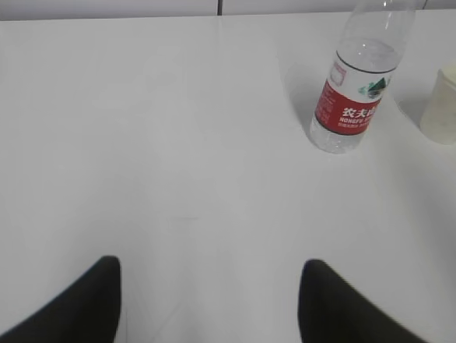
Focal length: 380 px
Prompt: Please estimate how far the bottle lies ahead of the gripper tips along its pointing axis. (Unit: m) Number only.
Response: 0.309

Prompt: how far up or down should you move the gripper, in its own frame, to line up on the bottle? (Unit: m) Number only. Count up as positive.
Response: 0.019

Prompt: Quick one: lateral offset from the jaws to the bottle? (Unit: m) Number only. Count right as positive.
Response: 0.148

